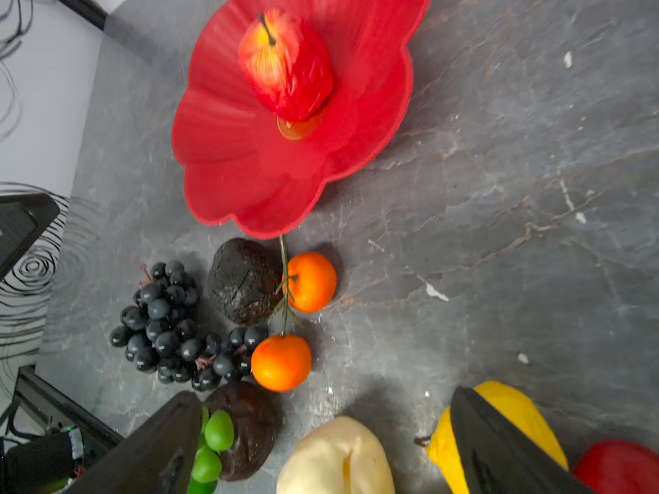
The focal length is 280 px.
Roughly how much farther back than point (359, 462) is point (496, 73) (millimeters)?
37
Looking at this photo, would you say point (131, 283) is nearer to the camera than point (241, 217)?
Nope.
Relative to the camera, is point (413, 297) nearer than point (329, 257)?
Yep.
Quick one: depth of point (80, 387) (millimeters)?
406
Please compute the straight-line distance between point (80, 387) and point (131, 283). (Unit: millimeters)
180
